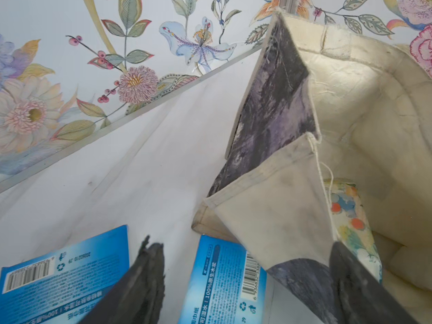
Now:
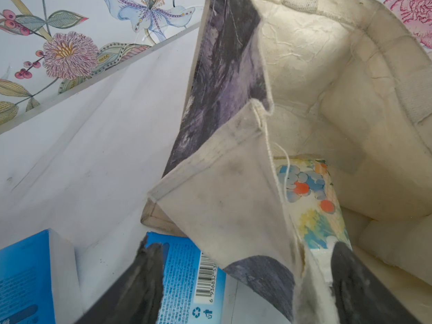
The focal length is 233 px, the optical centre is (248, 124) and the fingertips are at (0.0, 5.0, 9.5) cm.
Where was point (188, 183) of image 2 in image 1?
[245, 192]
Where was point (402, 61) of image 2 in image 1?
[425, 102]
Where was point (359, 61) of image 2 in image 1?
[387, 99]
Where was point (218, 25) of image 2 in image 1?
[269, 70]
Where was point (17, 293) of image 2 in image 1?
[106, 271]
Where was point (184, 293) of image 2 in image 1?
[233, 288]
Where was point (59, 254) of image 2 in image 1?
[134, 245]
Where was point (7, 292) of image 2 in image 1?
[99, 270]
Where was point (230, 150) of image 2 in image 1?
[285, 167]
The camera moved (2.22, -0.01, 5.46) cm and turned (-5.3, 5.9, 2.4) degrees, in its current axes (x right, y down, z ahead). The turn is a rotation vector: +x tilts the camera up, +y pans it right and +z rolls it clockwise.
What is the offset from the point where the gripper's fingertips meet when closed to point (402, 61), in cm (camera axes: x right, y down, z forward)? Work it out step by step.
Same point in image 1: (425, 102)
Lens distortion: small, but non-square pixels can throw off triangulation
Depth ≈ 20.4 cm
Right of the camera ≈ 13.6 cm
Down from the camera ≈ -5.2 cm
From the fingertips = (right, down, depth) - fingertips = (13.6, -5.2, 20.4) - (0.0, 5.0, 9.5) = (13.6, -10.2, 10.9) cm
Would the fingertips close on that exact spot? no
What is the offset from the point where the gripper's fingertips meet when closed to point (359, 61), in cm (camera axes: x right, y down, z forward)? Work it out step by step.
Same point in image 1: (387, 99)
Lens distortion: small, but non-square pixels can throw off triangulation
Depth ≈ 24.3 cm
Right of the camera ≈ 11.6 cm
Down from the camera ≈ -6.2 cm
From the fingertips = (right, down, depth) - fingertips = (11.6, -6.2, 24.3) - (0.0, 5.0, 9.5) = (11.6, -11.2, 14.8) cm
Would the fingertips close on that exact spot? no
